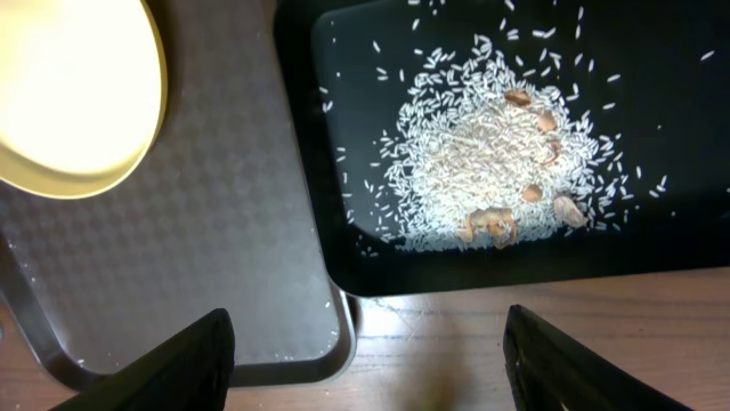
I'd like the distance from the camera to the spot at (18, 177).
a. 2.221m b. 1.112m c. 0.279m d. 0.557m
c.
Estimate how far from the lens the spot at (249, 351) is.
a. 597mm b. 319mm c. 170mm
b.
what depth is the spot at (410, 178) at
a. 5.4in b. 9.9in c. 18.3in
b.
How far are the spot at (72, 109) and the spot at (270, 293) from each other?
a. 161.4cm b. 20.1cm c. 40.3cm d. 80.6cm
b.
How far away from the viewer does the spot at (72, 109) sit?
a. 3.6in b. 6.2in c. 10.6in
c.
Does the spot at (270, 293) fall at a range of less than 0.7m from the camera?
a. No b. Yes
b.
